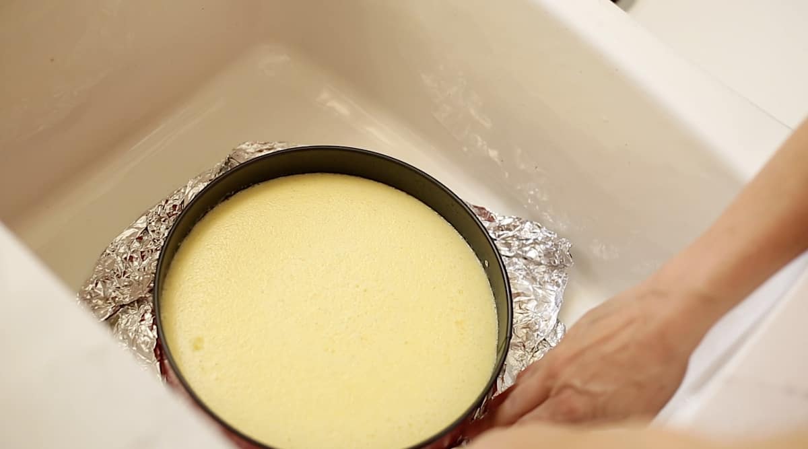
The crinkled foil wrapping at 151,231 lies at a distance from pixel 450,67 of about 0.241 m.
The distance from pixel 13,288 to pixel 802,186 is 0.375 m.
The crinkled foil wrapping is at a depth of 0.676 m.
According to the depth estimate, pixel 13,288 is 0.444 m from the camera.
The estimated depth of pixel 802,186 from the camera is 0.480 m.
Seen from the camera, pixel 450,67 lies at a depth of 0.715 m.
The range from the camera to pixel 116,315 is 0.651 m.
